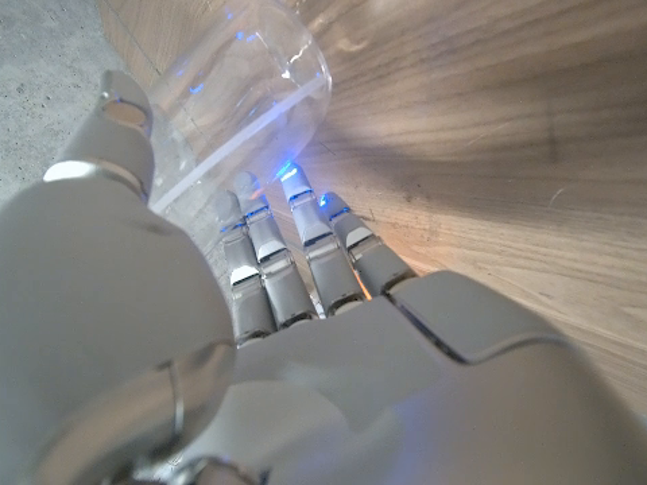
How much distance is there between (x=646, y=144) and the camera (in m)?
0.111

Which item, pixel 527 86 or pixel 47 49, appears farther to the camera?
pixel 47 49

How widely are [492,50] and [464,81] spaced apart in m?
0.016

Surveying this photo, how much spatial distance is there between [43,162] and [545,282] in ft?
2.777

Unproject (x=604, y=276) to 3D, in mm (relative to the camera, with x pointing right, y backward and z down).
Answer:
(128, -154, 15)

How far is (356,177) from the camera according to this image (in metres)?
0.253

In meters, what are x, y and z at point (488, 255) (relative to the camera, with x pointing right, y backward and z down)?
(0.102, -0.201, 0.008)

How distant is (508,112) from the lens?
0.133 meters

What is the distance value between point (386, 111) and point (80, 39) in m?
0.746

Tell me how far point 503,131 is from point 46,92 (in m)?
0.812

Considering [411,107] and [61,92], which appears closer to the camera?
[411,107]

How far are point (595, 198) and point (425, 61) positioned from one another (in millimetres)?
86

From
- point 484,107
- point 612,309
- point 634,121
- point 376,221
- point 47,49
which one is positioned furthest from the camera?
point 47,49

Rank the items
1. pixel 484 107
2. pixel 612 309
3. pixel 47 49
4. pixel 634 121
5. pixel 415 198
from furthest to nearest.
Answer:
pixel 47 49, pixel 415 198, pixel 612 309, pixel 484 107, pixel 634 121

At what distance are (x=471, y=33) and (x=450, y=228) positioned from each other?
0.362ft

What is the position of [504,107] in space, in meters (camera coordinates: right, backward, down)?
(0.073, -0.133, -0.051)

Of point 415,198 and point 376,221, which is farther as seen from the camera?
point 376,221

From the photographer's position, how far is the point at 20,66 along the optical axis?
53.9 cm

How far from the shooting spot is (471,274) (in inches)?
8.94

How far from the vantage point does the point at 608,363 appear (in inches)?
7.47

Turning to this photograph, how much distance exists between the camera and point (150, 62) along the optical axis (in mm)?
481

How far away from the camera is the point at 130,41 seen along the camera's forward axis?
48.3cm

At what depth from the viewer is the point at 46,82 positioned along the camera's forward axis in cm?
56.6
